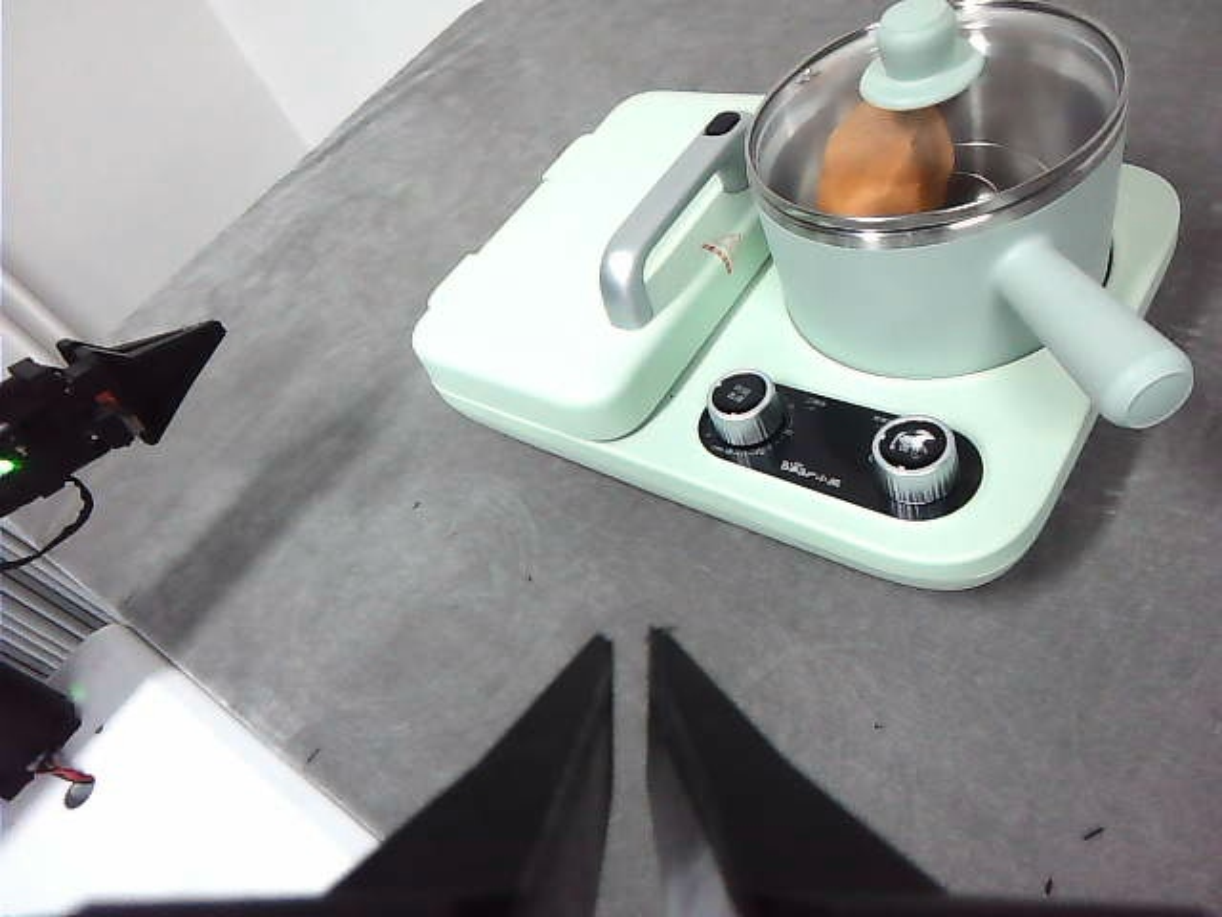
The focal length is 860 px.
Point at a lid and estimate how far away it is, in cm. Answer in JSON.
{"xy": [936, 119], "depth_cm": 37.8}
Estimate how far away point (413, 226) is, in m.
0.757
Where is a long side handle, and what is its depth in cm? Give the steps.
Pixel: (1093, 331)
Edge pixels: (1009, 250), (1172, 413)
Span in pixels = sqrt((1172 - 1009)^2 + (413 - 250)^2) = 231 px
True span ≈ 8.7 cm
Depth = focal length * true span / span in pixels = 860 * 8.7 / 231 = 32.4 cm
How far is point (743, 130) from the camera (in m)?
0.452
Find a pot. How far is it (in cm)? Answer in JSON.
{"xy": [936, 268], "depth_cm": 34.7}
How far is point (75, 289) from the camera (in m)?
1.381
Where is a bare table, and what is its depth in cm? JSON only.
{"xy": [384, 537], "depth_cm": 53.4}
